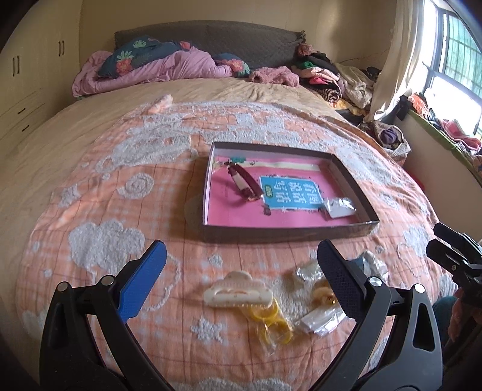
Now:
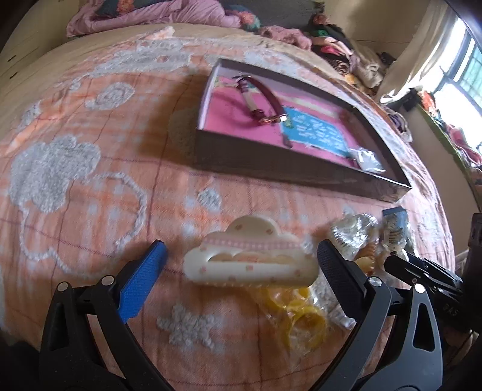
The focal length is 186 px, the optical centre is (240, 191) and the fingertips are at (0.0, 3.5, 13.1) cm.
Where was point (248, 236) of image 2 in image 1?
[235, 280]
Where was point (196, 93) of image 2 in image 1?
[200, 179]
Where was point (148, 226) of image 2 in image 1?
[183, 278]
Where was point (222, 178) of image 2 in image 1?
[222, 247]
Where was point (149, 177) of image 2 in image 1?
[179, 251]
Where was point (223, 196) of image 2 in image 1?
[223, 258]
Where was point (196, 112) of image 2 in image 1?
[201, 205]
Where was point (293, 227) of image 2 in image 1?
[268, 272]
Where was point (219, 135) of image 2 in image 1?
[216, 226]
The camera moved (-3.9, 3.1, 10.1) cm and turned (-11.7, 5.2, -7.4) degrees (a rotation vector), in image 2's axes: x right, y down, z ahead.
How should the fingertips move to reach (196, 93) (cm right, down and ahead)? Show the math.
Match in image 1: (200, 179)
Lens distortion: too large to triangulate
Estimated depth ~ 22.2 cm
Right of the camera ~ -5.9 cm
Down from the camera ~ -13.4 cm
From the fingertips = (right, down, depth) - fingertips = (-5.9, -13.4, 22.2) - (0.0, 3.5, 13.1) = (-5.9, -16.9, 9.1) cm
Between the fingers? no
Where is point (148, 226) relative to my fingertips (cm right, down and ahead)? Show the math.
Match in image 1: (183, 278)
Lens distortion: too large to triangulate
Estimated depth ~ 11.4 cm
Right of the camera ~ -6.2 cm
Down from the camera ~ 2.3 cm
From the fingertips = (right, down, depth) - fingertips = (-6.2, 2.3, 11.4) - (0.0, 3.5, 13.1) = (-6.2, -1.2, -1.7) cm
Between the fingers? no
